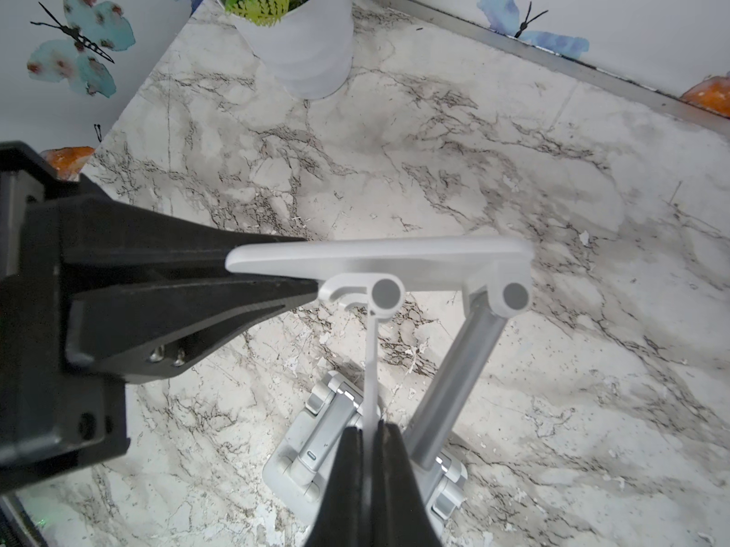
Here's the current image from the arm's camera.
Prompt: Which object lies further away from the lens, the surface at [434, 38] or the surface at [212, 46]?
Response: The surface at [212, 46]

Prompt: Which object lies further away from the lens, the surface at [283, 223] or the surface at [61, 313]?
Response: The surface at [283, 223]

Prompt: Which object lies further away from the lens, the surface at [606, 234] or the surface at [195, 123]?
Response: The surface at [195, 123]

Prompt: From this vantage point, how far off is the surface at [489, 30] in m?
Response: 0.361 meters

Prompt: Not the pixel distance, the real one: how far is the surface at [489, 30] from the surface at [434, 38] in m?
Response: 0.065 meters

Prompt: Quick check: how far is the surface at [212, 46] from the surface at [283, 223] in m?
Response: 0.283 meters

Prompt: I'd like to know the distance between the surface at [195, 123] and the surface at [61, 313]. [m]
Response: 0.407 meters

